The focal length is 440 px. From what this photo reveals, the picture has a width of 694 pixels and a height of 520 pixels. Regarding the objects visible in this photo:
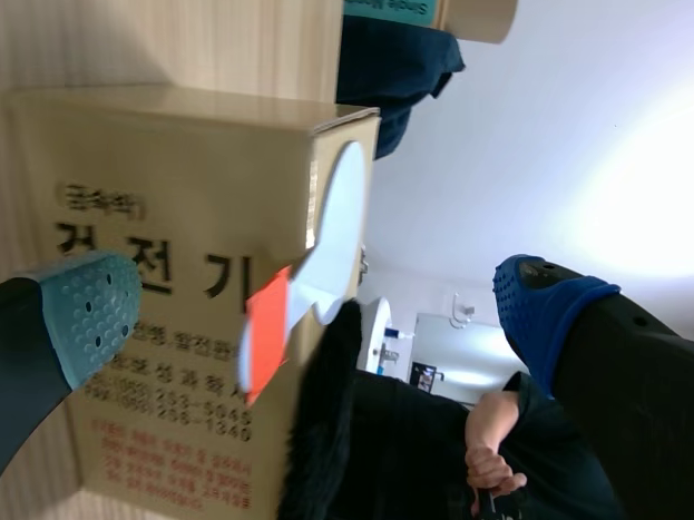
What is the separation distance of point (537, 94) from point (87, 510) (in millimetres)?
1281

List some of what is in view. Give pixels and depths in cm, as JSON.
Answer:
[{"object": "white round paddle", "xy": [338, 215], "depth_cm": 15.2}]

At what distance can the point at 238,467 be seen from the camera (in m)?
0.17

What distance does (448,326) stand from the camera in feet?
8.23

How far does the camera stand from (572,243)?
1.79 m

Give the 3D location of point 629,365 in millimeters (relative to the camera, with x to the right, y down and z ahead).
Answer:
(47, 18, 71)

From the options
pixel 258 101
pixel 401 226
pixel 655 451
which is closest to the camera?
pixel 655 451

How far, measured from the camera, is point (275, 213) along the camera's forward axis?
12.8 centimetres

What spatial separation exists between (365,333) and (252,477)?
6.511 feet

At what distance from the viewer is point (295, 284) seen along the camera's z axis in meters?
0.13

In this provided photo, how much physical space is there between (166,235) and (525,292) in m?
0.11

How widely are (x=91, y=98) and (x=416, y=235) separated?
6.529ft

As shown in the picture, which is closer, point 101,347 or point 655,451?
point 655,451

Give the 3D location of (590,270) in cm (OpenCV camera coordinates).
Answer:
(111.6, 4.6, 195.6)

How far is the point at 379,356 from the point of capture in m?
2.43

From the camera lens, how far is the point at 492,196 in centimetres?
164.5

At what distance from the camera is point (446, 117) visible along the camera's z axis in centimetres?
132.9

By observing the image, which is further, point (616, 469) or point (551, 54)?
point (551, 54)
